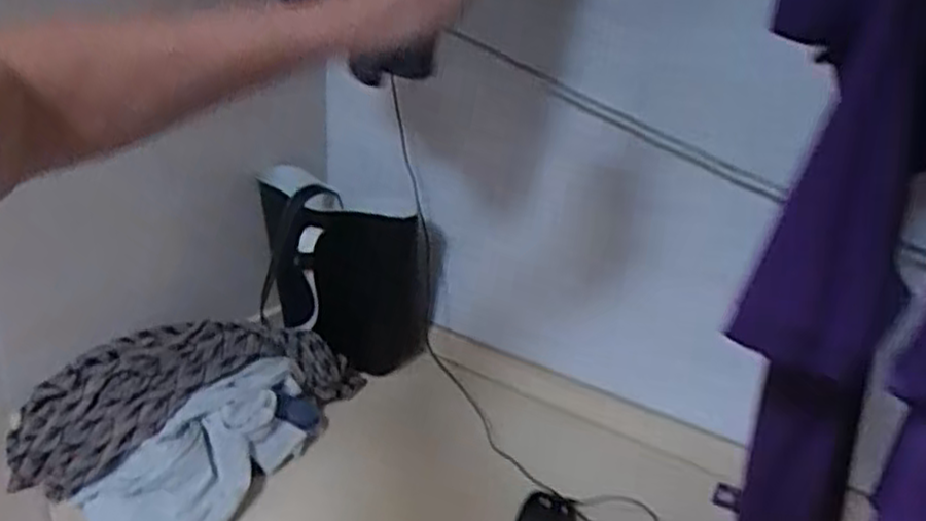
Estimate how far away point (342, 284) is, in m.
1.15
